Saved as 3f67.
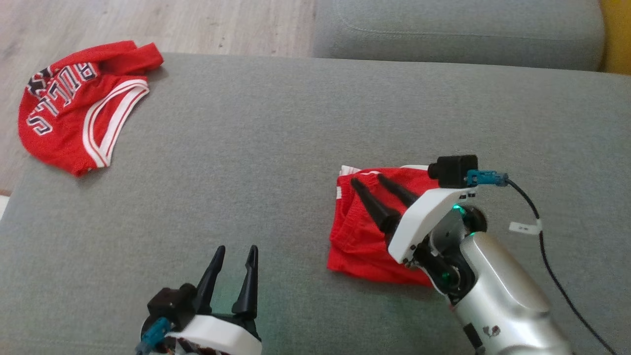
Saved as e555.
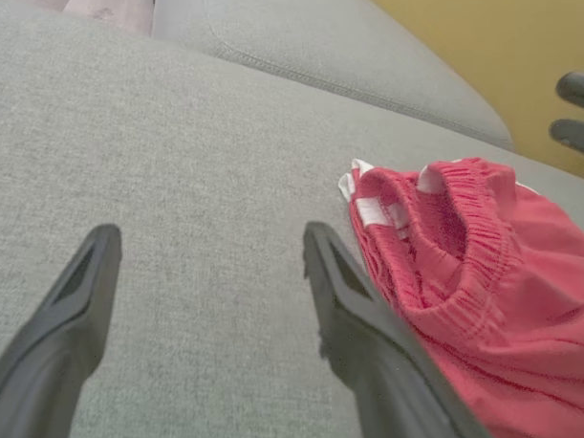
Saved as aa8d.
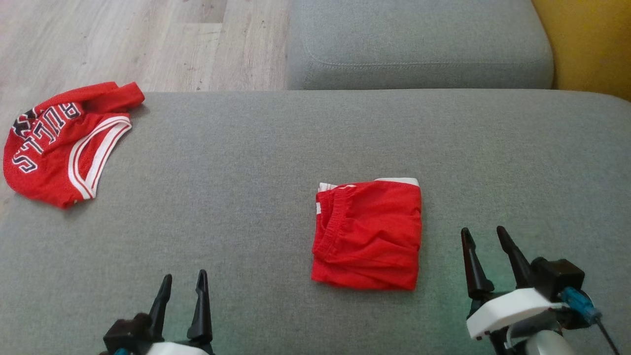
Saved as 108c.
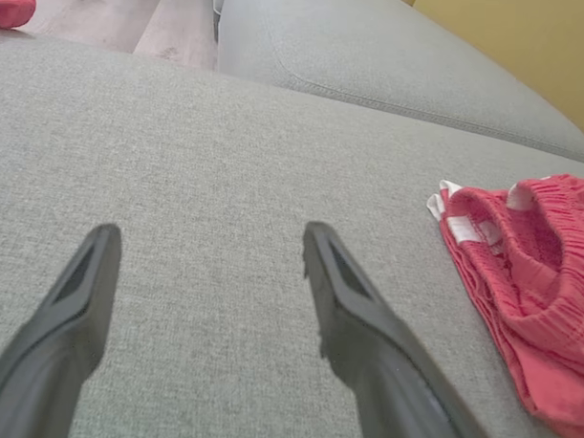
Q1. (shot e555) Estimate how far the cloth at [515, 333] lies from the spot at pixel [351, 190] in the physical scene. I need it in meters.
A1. I get 0.115 m.

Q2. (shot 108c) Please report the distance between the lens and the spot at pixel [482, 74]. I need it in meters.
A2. That's 0.866 m.

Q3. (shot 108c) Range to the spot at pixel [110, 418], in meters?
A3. I'd estimate 0.154 m.

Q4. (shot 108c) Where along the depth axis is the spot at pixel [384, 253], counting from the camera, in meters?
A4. Somewhere near 0.268 m.

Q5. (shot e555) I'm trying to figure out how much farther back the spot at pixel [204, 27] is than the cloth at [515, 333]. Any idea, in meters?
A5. Approximately 0.437 m.

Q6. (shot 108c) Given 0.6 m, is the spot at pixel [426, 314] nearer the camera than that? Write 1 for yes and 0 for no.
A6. 1

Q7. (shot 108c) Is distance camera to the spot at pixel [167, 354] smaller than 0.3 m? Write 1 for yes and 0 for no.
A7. 1

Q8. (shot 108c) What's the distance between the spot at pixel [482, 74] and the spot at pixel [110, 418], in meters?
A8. They're about 0.873 m apart.

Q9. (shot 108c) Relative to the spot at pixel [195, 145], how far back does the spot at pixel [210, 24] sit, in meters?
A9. Depth difference is 1.648 m.

